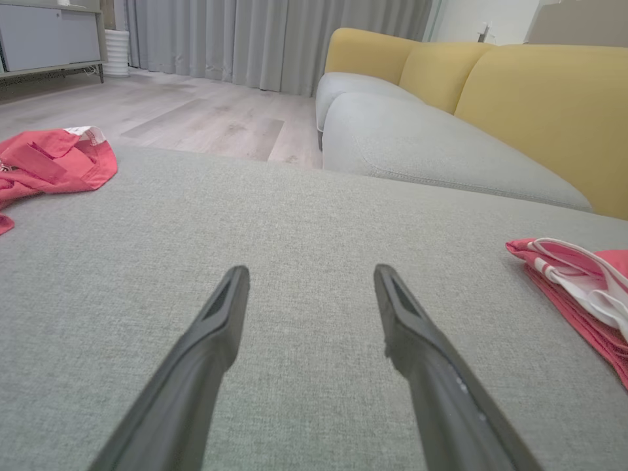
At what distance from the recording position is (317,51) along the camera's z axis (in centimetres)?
334.2

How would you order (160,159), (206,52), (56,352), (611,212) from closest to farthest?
(56,352) < (160,159) < (611,212) < (206,52)

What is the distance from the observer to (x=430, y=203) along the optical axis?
389 mm

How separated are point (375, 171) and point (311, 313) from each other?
50.9 cm

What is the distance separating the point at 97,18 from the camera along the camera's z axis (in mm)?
2269

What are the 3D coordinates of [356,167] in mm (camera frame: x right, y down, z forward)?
(92, -150, 715)

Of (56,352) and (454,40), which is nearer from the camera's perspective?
(56,352)

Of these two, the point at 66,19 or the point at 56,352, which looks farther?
the point at 66,19

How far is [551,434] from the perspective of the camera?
0.17 m

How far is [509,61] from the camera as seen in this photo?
1234 mm

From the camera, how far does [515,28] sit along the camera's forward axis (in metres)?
1.75

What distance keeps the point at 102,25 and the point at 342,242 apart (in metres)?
3.03

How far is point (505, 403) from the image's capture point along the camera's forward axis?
0.575 feet

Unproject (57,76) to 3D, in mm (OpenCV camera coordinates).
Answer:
(-1998, -1240, 2436)

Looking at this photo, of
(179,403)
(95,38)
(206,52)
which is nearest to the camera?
(179,403)

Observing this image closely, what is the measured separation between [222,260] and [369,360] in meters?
0.12

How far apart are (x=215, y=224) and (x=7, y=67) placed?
2241mm

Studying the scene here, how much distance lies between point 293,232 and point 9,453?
0.21 meters

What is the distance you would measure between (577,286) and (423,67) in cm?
228.0

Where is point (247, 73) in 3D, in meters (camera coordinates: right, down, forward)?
(-0.701, -1.707, 3.426)

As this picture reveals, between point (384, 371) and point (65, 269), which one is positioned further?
point (65, 269)

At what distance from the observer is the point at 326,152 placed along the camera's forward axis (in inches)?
48.93

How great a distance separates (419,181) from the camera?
65.5cm
